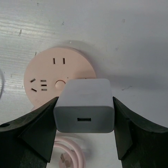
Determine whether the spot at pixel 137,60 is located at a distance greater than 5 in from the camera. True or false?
True.
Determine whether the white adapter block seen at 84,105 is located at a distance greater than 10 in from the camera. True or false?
False.
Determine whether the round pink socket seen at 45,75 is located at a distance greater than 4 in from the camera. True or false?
True.
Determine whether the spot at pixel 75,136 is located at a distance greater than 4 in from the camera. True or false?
True.
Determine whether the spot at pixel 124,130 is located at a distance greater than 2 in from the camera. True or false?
True.
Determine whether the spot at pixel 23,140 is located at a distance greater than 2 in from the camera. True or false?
True.
